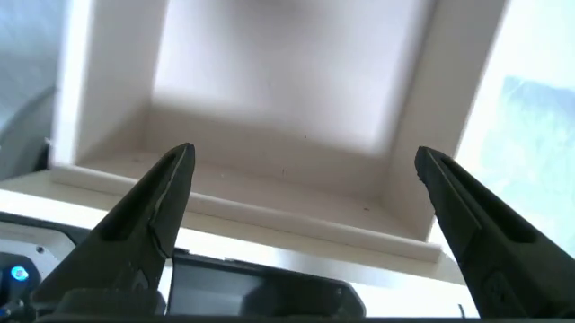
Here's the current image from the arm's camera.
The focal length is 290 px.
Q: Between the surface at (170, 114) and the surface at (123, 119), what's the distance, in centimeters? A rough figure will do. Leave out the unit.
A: 7
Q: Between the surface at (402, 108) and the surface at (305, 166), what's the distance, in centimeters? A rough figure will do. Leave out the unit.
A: 15
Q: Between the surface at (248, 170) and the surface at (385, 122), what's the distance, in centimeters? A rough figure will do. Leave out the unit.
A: 20
